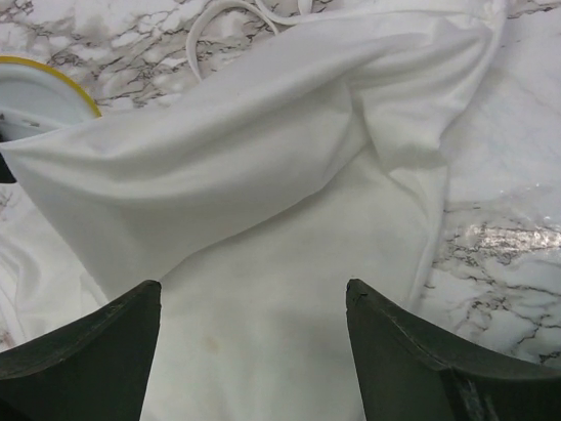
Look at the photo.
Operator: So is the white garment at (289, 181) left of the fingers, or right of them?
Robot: Confirmed: right.
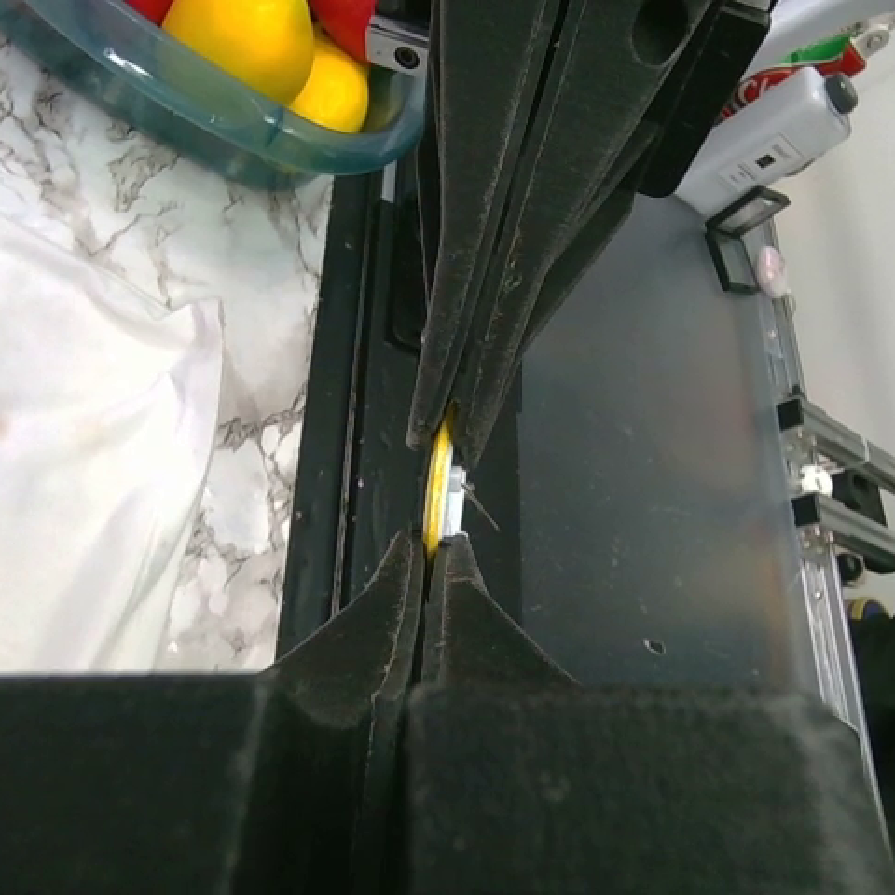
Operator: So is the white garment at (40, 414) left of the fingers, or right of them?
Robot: Confirmed: left.
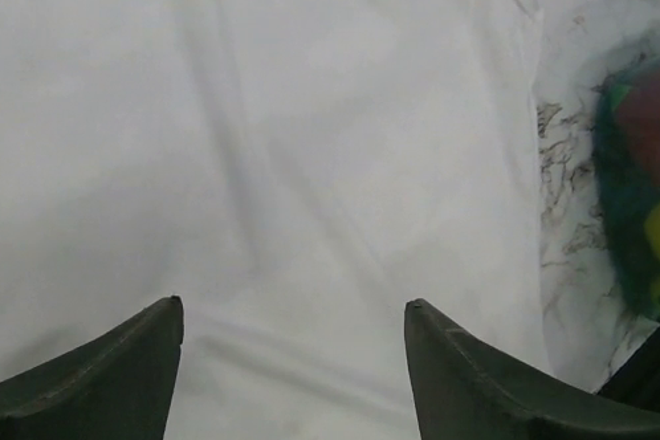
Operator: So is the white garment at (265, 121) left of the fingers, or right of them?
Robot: Confirmed: left.
